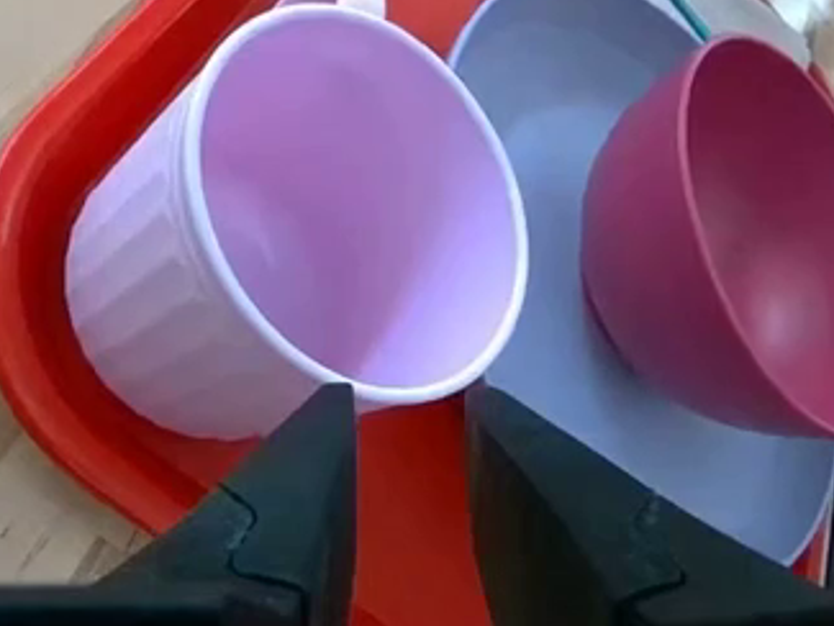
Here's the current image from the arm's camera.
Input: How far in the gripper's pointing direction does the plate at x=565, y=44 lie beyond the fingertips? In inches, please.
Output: 10.8 inches
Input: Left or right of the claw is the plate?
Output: right
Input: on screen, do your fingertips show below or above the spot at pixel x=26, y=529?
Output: above
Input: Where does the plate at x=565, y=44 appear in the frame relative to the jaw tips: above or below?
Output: above
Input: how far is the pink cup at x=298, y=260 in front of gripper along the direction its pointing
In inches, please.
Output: 5.5 inches
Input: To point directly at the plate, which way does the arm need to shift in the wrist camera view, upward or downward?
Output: up
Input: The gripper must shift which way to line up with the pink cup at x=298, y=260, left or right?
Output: left
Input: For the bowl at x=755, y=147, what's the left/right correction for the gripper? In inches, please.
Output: right by 6.3 inches
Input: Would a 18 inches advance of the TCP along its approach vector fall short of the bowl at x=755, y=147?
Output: no
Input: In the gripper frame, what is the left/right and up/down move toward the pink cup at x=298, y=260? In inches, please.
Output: left by 1.0 inches and down by 0.9 inches
